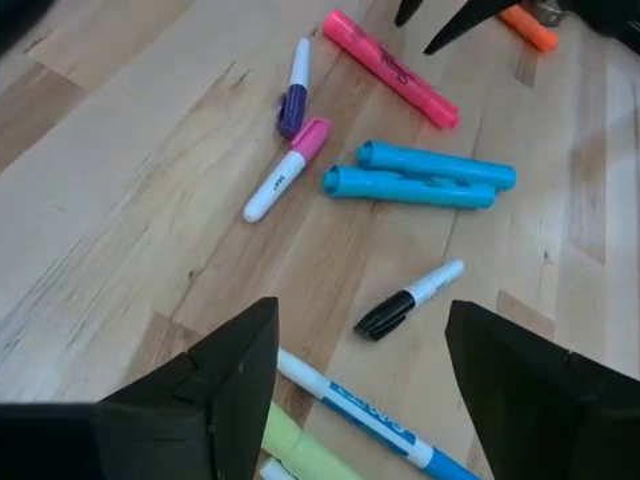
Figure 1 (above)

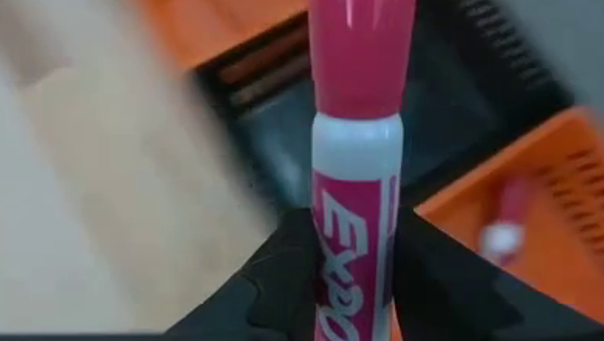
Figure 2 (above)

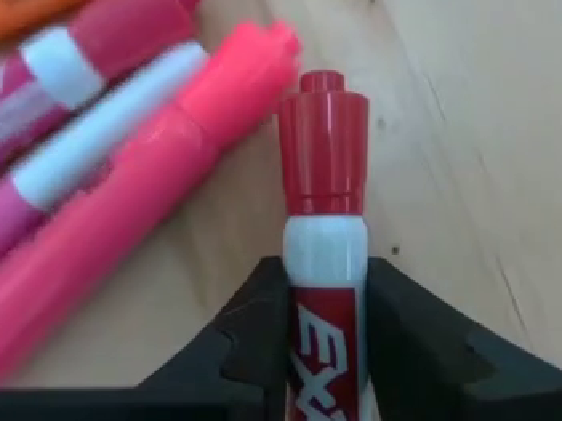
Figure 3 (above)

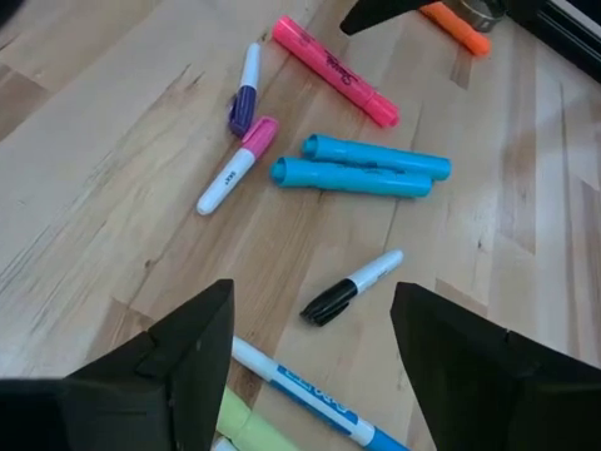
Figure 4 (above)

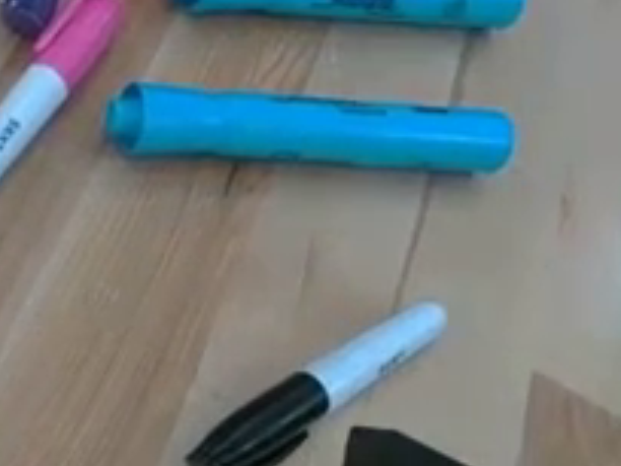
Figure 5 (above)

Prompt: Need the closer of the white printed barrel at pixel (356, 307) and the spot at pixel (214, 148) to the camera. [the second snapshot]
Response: Pretty sure it's the white printed barrel at pixel (356, 307).

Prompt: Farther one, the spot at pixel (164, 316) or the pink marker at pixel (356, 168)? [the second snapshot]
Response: The farther one is the spot at pixel (164, 316).

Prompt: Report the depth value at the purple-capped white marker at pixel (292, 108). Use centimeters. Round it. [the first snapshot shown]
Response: I'd estimate 26 centimeters.

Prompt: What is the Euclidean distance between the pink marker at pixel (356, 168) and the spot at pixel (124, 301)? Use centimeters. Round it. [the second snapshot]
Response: Best guess: 21 centimeters.

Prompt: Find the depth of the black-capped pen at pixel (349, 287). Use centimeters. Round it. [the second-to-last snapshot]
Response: Around 24 centimeters.

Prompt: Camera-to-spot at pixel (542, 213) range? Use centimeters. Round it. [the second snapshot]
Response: Its depth is about 28 centimeters.

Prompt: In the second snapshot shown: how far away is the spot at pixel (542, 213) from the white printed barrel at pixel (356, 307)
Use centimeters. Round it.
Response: About 22 centimeters, straight-line.

